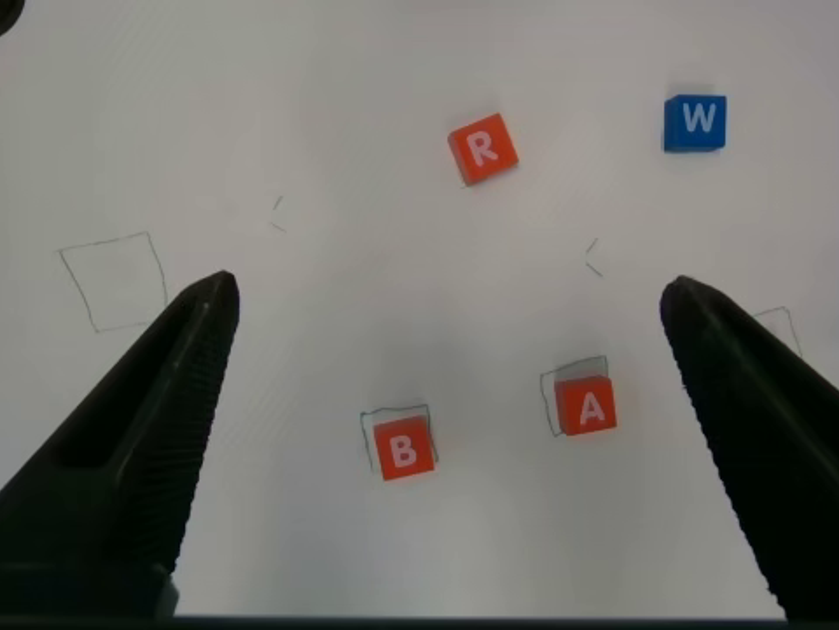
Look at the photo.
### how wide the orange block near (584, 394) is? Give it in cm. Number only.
3.3

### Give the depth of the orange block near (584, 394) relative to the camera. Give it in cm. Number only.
32.6

